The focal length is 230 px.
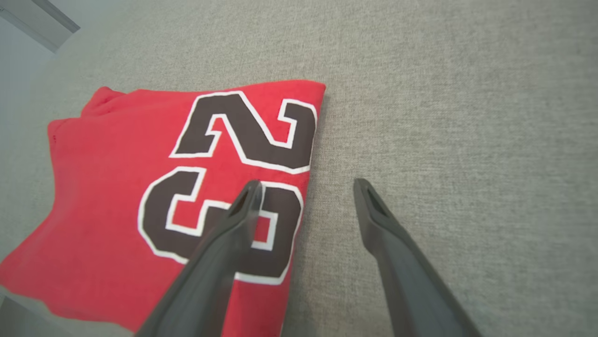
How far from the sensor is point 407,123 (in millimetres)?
121

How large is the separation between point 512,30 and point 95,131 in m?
0.273

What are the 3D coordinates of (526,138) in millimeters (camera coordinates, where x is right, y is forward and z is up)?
(104, 101, 13)

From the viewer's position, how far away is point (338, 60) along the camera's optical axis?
150mm

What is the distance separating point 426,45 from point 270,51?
106mm

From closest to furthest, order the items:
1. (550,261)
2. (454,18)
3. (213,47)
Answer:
(550,261), (454,18), (213,47)

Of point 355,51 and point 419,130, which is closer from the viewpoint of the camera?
point 419,130

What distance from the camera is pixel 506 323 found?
0.274 ft

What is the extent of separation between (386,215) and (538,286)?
0.067 metres

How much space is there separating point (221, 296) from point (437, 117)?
0.405 feet

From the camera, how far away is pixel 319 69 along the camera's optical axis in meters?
0.152

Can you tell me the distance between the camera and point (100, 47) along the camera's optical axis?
0.989 ft

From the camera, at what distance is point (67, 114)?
0.252m

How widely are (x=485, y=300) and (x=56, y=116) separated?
414 millimetres

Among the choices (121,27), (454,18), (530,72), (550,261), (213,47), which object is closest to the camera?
(550,261)

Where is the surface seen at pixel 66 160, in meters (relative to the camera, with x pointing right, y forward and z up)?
(-0.168, 0.161, 0.004)

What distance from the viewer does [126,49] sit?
26.5cm

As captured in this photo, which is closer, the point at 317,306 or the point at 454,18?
the point at 317,306

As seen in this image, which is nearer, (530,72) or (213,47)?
(530,72)

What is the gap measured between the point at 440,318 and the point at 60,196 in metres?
0.223

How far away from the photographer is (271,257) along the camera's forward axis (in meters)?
0.098

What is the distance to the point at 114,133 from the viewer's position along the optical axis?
6.16 inches

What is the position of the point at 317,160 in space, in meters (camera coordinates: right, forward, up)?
(0.011, 0.129, 0.004)
